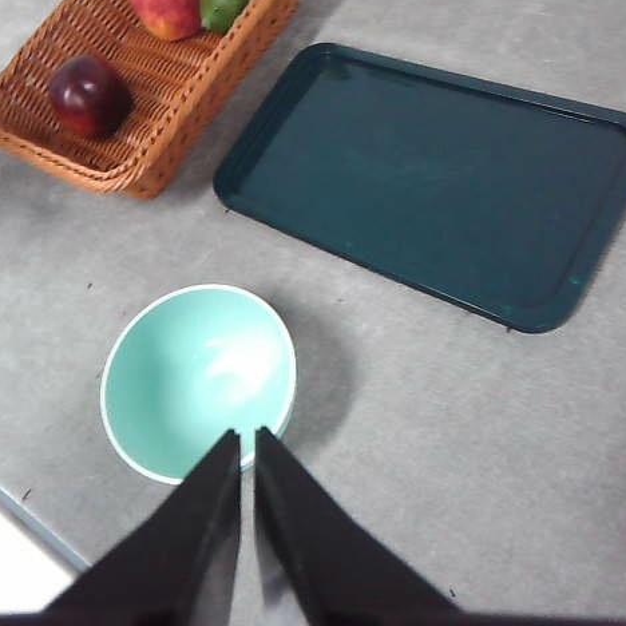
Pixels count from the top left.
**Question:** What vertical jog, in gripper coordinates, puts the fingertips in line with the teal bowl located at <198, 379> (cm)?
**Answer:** Down: 12.2 cm

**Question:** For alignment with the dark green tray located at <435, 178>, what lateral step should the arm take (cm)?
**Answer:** Right: 13.0 cm

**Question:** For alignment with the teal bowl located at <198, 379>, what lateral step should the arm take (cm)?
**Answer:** Left: 3.1 cm

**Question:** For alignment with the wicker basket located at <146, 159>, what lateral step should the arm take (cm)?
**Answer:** Left: 7.0 cm

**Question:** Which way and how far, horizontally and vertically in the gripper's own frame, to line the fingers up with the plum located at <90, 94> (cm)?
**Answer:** Left: 12.4 cm, up: 5.3 cm

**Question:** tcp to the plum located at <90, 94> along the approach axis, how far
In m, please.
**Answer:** 0.411 m

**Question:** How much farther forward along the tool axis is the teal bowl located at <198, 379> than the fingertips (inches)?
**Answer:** 10.0 in

